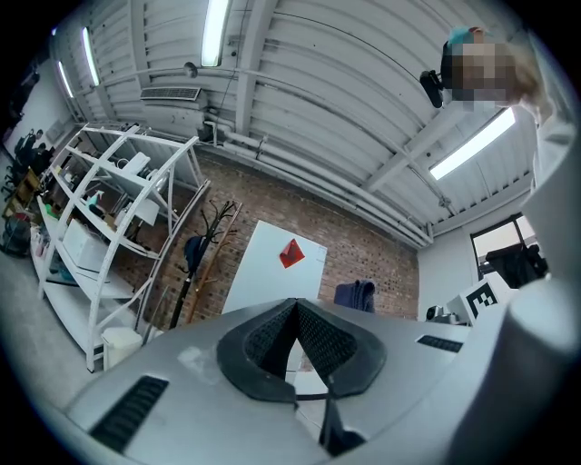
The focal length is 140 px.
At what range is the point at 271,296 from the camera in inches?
28.98

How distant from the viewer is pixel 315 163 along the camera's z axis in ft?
6.192

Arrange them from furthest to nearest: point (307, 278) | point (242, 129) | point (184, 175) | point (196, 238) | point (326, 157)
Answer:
point (326, 157) → point (242, 129) → point (184, 175) → point (196, 238) → point (307, 278)

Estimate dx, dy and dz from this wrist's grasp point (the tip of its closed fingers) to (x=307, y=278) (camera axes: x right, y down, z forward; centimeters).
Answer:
(7.1, 23.5, 73.6)

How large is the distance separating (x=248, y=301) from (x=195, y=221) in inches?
44.66

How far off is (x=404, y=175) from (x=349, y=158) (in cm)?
86.1

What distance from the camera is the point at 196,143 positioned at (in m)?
1.471

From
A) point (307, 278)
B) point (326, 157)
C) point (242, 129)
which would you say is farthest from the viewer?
point (326, 157)

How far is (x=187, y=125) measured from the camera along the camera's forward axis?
1274 millimetres

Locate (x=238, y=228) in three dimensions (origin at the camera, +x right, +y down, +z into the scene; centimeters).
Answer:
(-61.0, -4.8, 142.5)

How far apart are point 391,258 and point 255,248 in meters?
2.283

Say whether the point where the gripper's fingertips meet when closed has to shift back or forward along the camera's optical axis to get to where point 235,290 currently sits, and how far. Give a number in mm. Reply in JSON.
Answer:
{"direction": "forward", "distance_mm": 574}

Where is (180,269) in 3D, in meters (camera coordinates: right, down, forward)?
(-1.113, 0.355, 1.091)

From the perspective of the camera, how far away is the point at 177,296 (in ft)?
3.270

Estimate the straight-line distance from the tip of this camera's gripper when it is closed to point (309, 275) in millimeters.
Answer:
782

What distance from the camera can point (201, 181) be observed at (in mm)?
1290

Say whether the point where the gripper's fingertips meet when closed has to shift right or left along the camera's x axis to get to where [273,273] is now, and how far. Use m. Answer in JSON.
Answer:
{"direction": "left", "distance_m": 0.131}

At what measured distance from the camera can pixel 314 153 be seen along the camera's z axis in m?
1.739

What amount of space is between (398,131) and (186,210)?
2.479 meters

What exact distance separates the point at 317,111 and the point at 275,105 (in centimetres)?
49.5

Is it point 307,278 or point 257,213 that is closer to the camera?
point 307,278

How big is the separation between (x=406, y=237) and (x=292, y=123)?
2640mm

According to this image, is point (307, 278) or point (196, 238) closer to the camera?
point (307, 278)

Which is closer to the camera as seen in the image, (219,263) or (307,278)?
(307,278)

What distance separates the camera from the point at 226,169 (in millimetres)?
1631

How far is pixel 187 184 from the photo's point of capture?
4.315ft

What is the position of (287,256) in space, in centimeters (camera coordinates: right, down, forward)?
(-4.6, 14.8, 84.5)
